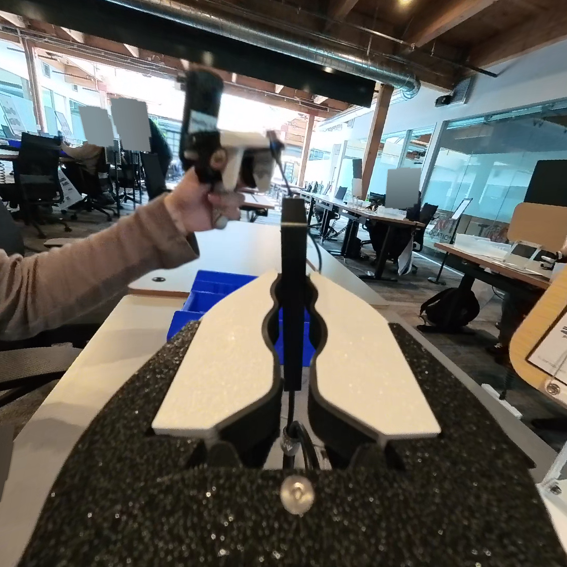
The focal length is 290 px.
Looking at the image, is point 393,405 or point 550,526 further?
point 393,405

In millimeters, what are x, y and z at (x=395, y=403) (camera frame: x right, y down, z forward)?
(28, 29, 67)

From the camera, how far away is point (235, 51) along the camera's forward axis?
447.8 cm

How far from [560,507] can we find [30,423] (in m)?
0.675

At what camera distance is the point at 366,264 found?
4.243m

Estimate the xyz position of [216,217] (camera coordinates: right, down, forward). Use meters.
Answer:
(-0.087, -0.087, 0.387)

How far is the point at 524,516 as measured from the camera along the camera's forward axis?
4.7cm

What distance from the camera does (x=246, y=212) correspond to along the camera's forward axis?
488.6 centimetres

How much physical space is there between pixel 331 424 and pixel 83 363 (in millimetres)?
534

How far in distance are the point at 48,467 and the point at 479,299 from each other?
9.375ft

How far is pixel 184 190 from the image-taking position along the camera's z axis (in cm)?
36.7

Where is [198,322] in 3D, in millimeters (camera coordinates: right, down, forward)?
(-28, 13, 95)

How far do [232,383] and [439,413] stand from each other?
51 millimetres

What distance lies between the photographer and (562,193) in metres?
1.482

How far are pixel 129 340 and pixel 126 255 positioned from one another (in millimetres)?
231

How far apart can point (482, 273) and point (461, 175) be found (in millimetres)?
3907

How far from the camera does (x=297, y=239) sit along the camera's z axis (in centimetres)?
11.2

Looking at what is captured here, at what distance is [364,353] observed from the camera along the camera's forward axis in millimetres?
82

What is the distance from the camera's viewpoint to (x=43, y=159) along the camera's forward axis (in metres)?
3.046
